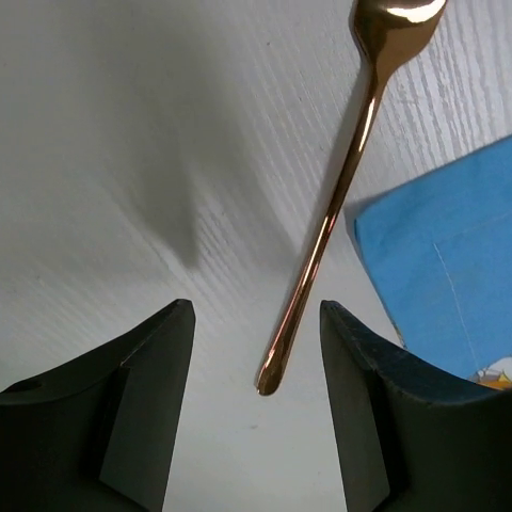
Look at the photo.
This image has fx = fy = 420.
How far to go forward till I'm level with the spoon?
Options: 16 cm | 8 cm | 2 cm | 4 cm
Answer: 4 cm
Estimate the left/right move needed to align the gripper with the spoon.
Options: 4 cm to the left | 4 cm to the right
Answer: 4 cm to the right
Is the closest approach of the TCP's axis to the copper utensil handle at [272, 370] within 3 cm?
Options: Yes | No
Answer: No
Would you say the cloth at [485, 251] is less than 6 cm from the gripper's fingertips?
Options: Yes | No
Answer: No
